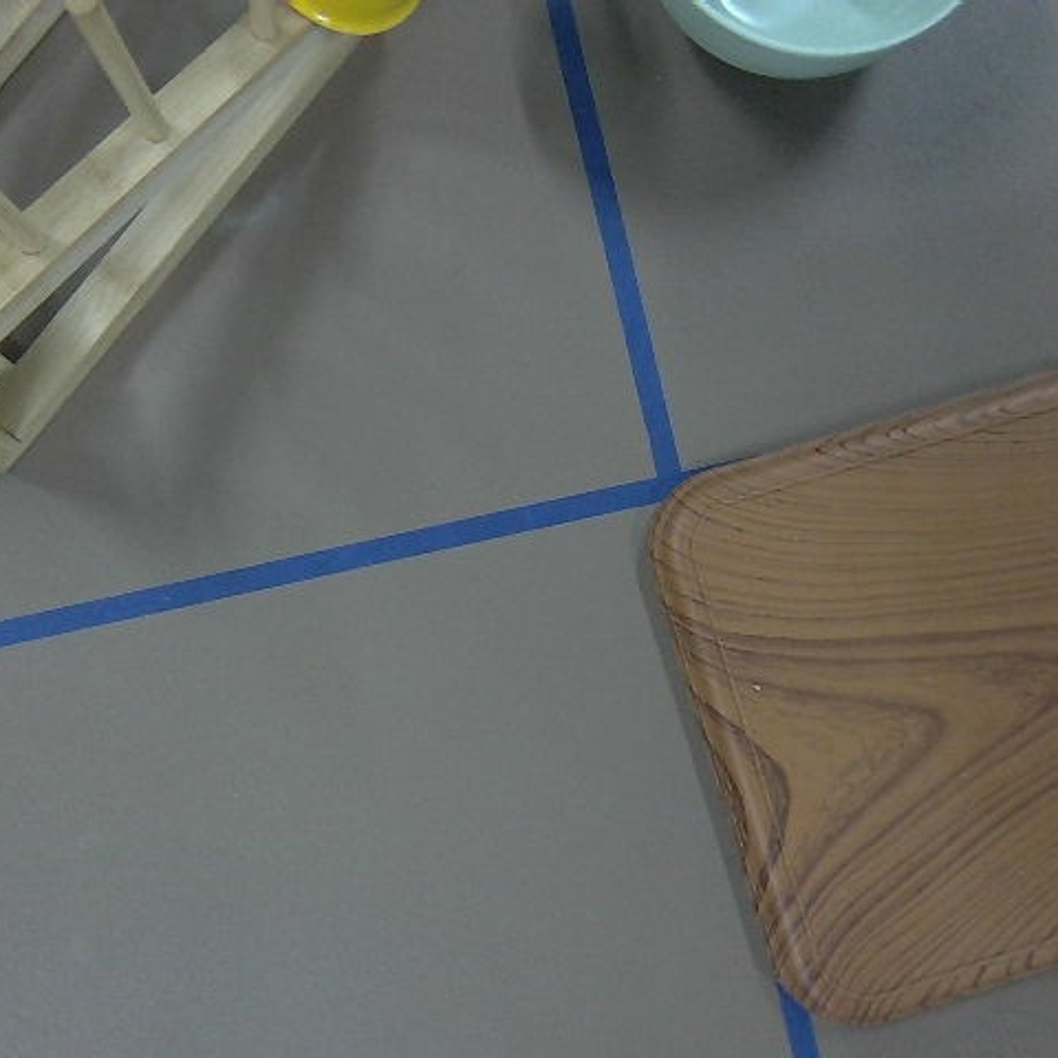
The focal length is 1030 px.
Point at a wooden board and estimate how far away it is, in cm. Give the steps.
Pixel: (909, 600)
Edges: (892, 424), (1050, 966)
Size in pixels = sqrt((1050 - 892)**2 + (966 - 424)**2) = 565 px
Real size ~ 21.3 cm
Depth = focal length * real size / size in pixels = 1030 * 21.3 / 565 = 38.8 cm
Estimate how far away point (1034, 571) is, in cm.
39.4
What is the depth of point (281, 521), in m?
0.41
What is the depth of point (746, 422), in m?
0.41
